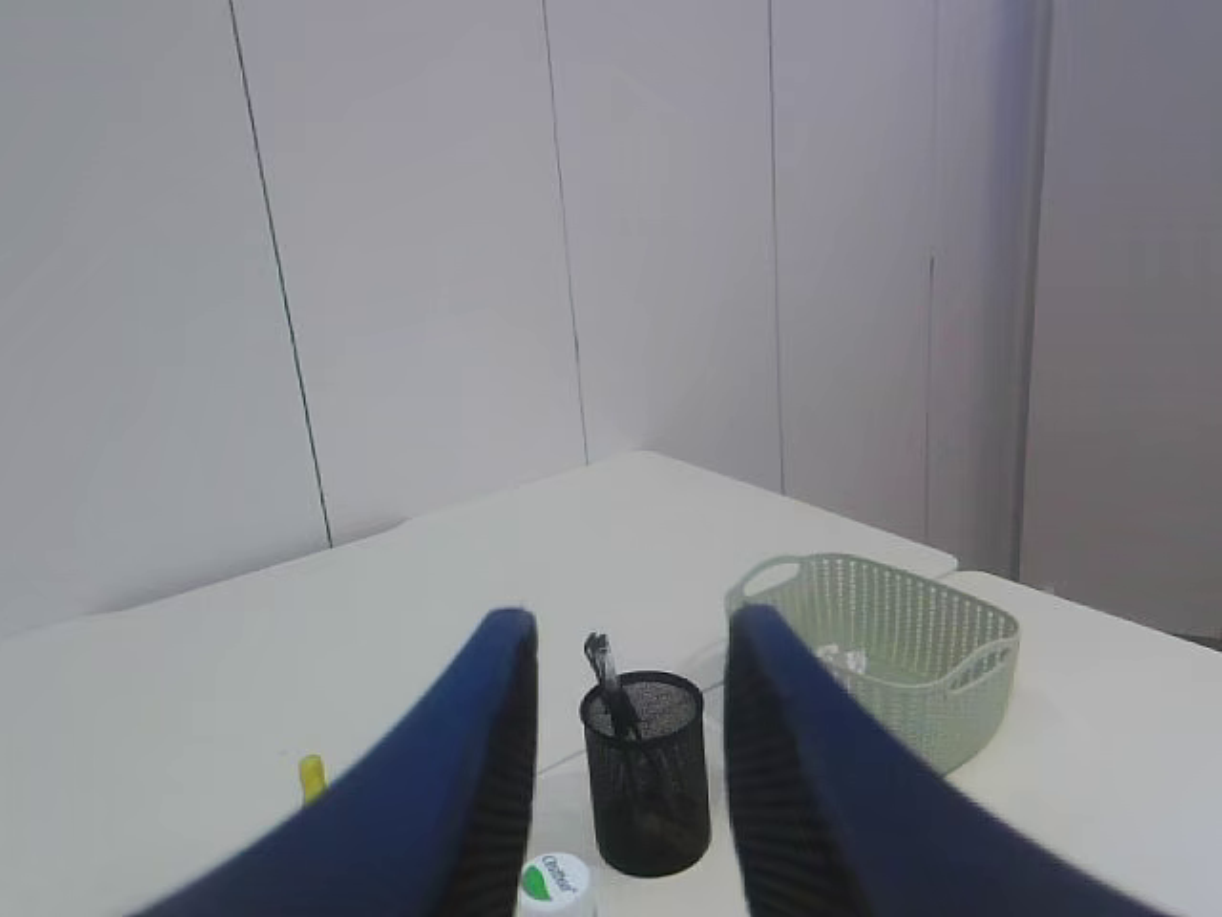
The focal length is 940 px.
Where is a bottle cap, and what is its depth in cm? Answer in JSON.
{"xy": [554, 887], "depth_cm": 37.2}
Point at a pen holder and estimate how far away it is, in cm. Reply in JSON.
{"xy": [646, 774], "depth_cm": 59.7}
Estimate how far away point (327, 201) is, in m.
1.14
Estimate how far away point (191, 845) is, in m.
0.69
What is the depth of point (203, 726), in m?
0.84
